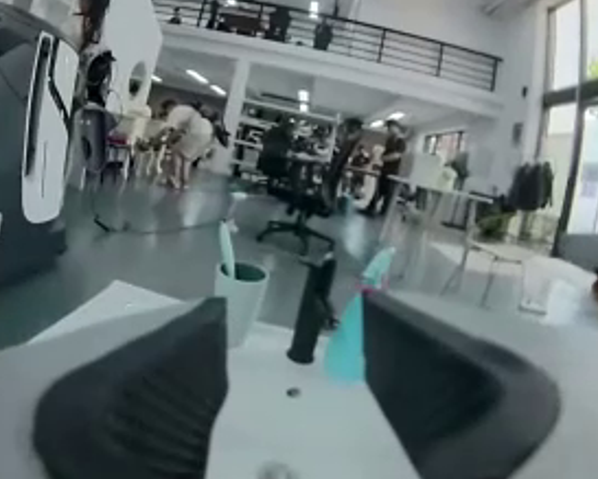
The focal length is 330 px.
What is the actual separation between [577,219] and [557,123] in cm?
156.4

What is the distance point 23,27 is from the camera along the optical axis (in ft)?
2.420

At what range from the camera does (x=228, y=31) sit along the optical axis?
4.989 metres

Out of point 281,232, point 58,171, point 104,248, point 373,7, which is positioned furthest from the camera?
point 373,7

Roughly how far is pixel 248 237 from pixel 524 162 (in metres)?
4.653

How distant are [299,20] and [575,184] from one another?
5444mm

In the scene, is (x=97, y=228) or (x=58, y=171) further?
(x=97, y=228)

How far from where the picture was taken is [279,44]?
489.8cm

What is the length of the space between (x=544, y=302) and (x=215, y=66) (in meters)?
6.101

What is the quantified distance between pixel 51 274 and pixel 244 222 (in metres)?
1.853

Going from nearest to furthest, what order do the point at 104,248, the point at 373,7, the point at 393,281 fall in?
the point at 104,248
the point at 393,281
the point at 373,7

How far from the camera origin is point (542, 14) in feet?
13.285

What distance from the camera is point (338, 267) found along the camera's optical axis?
2405mm

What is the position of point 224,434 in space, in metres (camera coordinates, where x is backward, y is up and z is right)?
(-0.366, -0.222, -0.079)

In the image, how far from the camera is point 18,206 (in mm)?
1017

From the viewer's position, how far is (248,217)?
3.176 metres

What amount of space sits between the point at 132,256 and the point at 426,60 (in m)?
5.828

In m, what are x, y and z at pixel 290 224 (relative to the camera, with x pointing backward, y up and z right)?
(-2.732, 0.121, -0.070)

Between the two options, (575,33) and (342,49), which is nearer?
(575,33)

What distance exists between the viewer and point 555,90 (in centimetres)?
417.0

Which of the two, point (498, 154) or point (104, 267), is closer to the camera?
point (104, 267)

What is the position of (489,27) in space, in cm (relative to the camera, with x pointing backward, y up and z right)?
(-498.3, 380.7, 380.3)

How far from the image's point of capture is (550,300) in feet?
8.039
